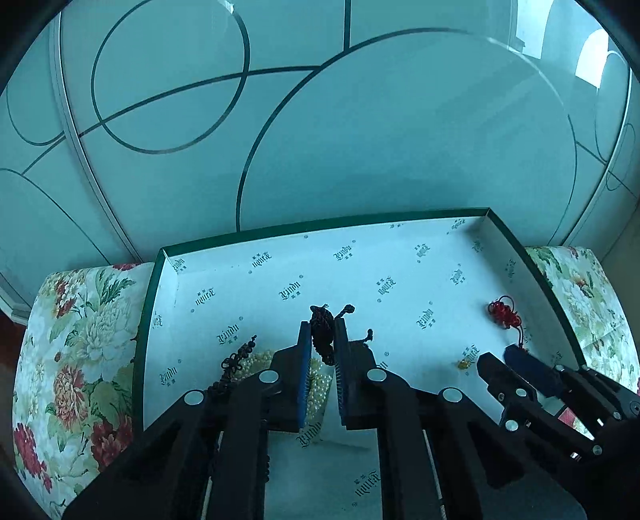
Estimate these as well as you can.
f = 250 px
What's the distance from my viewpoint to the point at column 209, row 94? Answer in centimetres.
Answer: 13.6
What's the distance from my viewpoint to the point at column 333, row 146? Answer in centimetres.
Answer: 18.4
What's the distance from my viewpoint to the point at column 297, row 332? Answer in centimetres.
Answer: 17.0
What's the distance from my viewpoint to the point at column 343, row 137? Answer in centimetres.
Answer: 17.8
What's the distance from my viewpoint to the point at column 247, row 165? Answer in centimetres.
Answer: 18.9
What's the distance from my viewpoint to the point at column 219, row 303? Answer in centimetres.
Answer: 18.3
